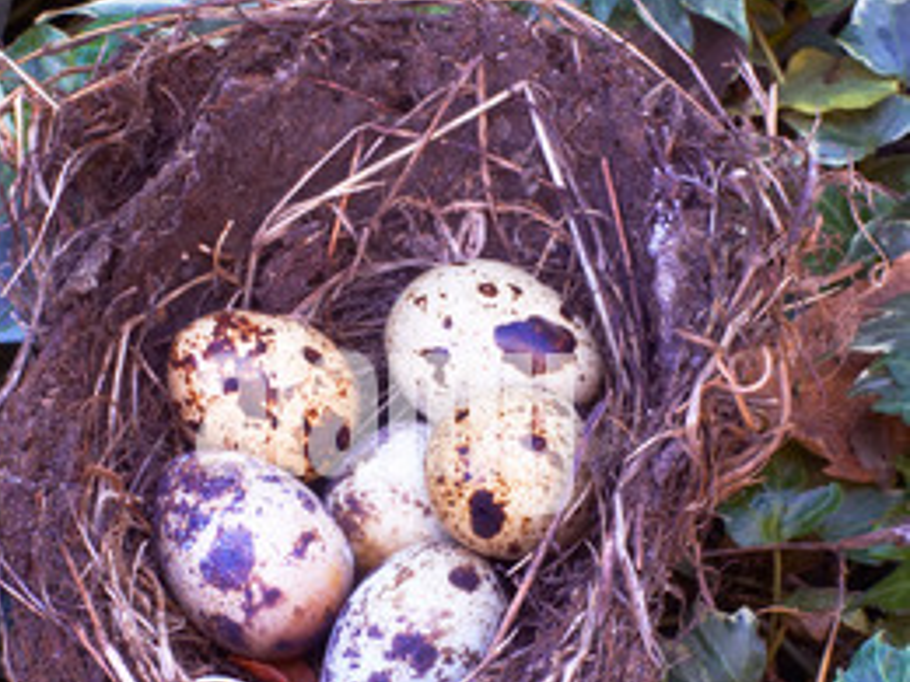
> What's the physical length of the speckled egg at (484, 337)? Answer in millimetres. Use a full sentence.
The overall length of the speckled egg at (484, 337) works out to 33 mm.
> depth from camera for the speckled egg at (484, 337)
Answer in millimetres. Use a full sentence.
The z-distance from the camera to the speckled egg at (484, 337) is 384 mm.
